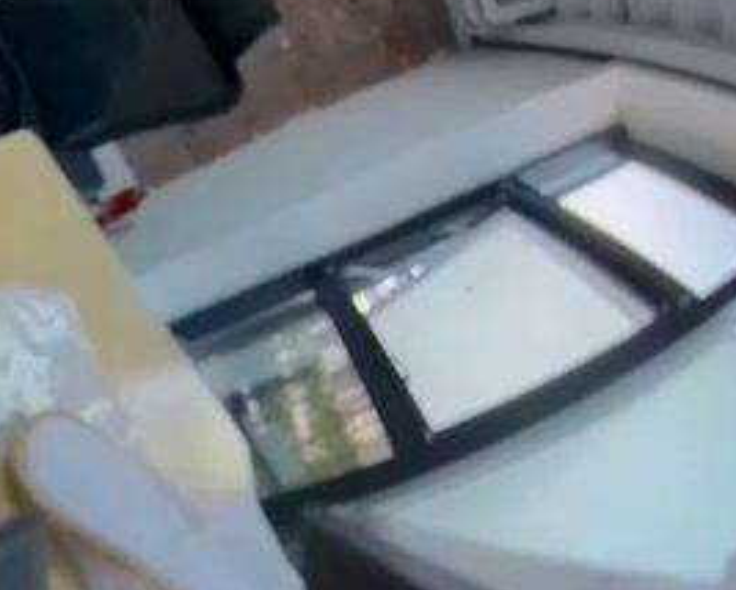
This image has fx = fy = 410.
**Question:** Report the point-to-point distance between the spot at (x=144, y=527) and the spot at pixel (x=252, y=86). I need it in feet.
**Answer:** 8.0 feet

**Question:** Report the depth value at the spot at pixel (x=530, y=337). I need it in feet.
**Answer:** 4.5 feet

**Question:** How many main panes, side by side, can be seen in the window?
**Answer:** Three main panes can be seen in the window.

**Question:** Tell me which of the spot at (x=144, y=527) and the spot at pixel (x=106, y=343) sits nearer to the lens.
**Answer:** The spot at (x=144, y=527)

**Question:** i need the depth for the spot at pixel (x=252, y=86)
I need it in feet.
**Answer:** 7.2 feet

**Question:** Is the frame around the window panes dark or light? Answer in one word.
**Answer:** Dark

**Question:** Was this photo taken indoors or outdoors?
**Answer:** It was taken indoors, in a room with pale walls.

